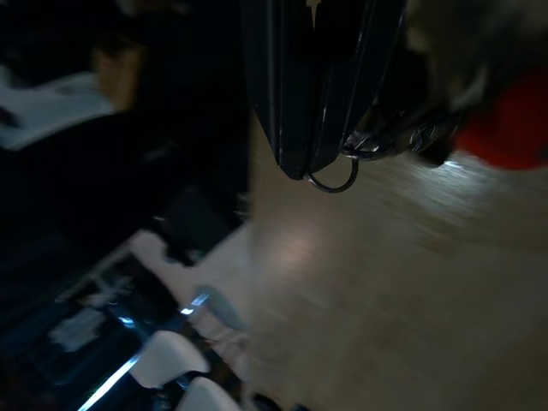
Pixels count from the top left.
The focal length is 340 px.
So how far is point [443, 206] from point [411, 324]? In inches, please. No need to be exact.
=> I'd say 5 inches.
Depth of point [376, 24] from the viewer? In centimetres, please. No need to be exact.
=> Close to 6 centimetres.
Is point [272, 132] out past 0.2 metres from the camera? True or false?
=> False.
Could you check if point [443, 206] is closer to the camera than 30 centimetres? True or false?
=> True.
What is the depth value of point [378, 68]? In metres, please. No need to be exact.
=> About 0.07 metres from the camera.
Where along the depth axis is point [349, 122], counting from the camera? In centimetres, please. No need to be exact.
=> 8 centimetres.
